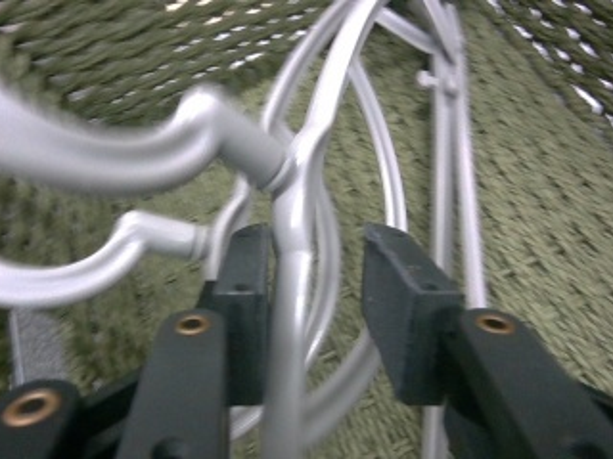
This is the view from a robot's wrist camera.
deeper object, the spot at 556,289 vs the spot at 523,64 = spot at 523,64
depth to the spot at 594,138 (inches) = 8.3
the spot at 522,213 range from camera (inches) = 8.0
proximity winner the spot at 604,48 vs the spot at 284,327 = spot at 284,327
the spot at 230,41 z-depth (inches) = 9.7
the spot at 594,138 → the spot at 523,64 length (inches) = 2.2
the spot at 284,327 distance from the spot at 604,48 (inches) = 7.9
